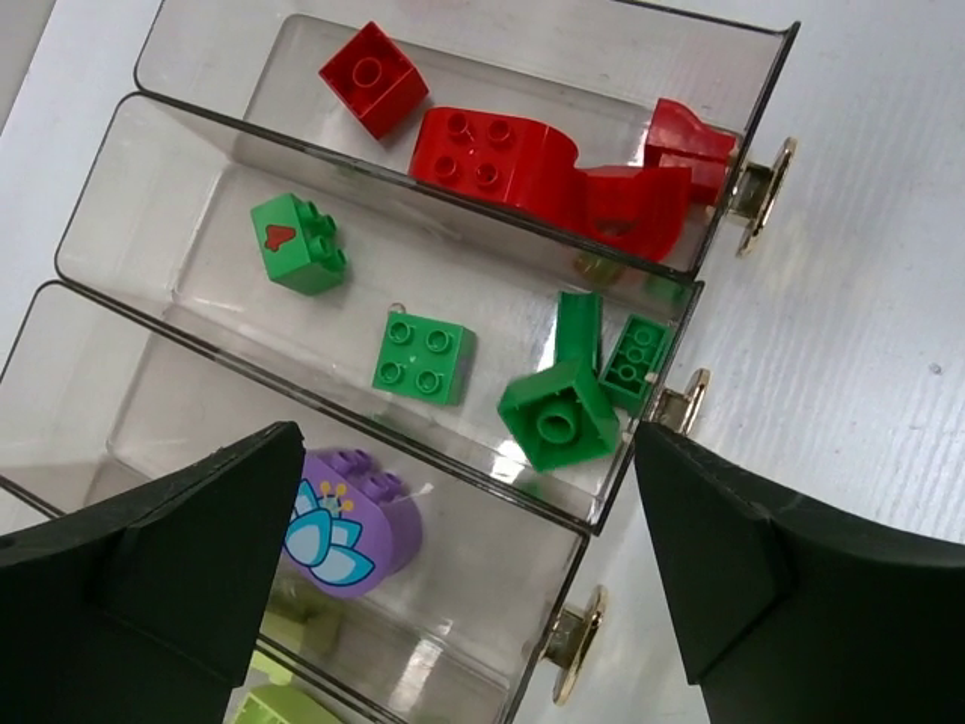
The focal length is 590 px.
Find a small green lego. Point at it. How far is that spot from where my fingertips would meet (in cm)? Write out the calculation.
Where the fingertips would meet: at (463, 434), depth ≈ 14.9 cm
Small green lego: at (303, 257), depth ≈ 23.1 cm
Ahead = object depth - fingertip depth = 23.1 - 14.9 = 8.2 cm
Right of the fingertips ≈ -6.6 cm
Down from the fingertips ≈ -6.1 cm
Distance = √(ahead² + right² + down²) = √(8.2² + (-6.6)² + (-6.1)²) = 12.2 cm
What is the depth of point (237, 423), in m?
0.269
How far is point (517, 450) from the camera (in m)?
0.239
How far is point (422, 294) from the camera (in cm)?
25.3
